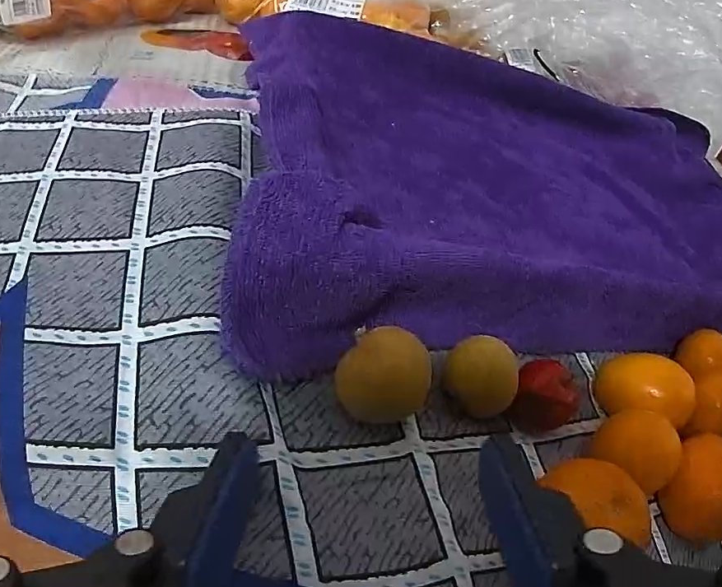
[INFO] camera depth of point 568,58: 0.349 m
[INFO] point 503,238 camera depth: 0.222 m
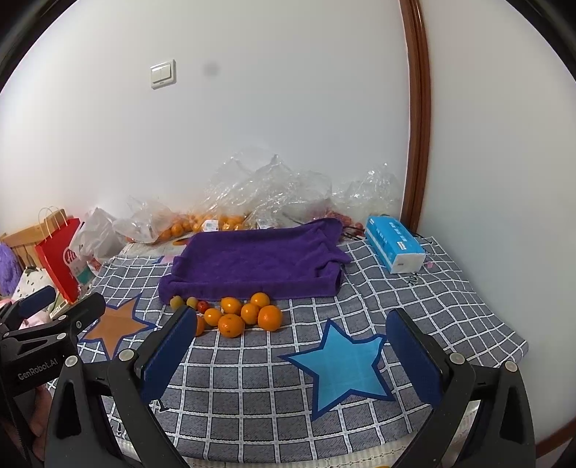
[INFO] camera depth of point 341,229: 0.568 m
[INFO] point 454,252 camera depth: 0.506 m
